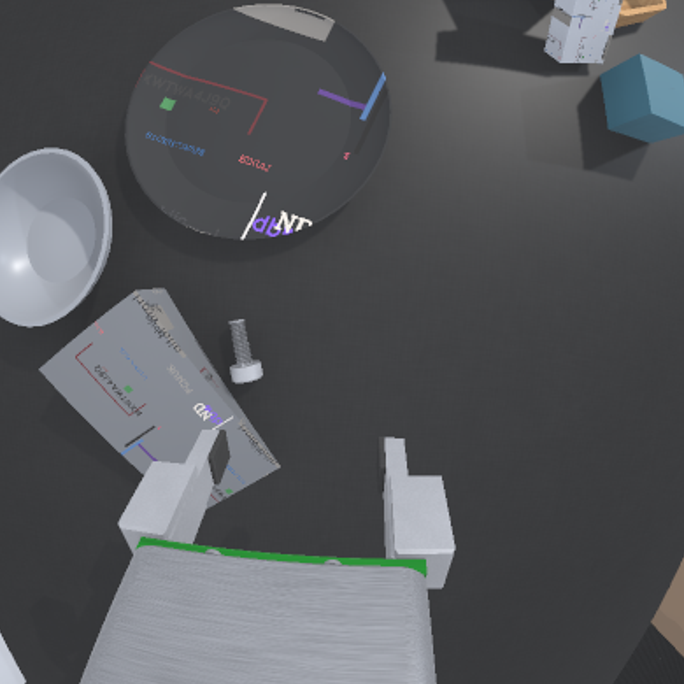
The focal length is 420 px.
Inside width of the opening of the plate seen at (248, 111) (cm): 16.1
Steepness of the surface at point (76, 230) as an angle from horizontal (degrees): 0
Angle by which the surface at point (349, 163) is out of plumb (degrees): 68
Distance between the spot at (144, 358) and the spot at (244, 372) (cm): 5.9
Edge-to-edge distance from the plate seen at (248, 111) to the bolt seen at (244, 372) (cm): 4.7
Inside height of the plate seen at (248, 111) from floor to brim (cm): 1.1
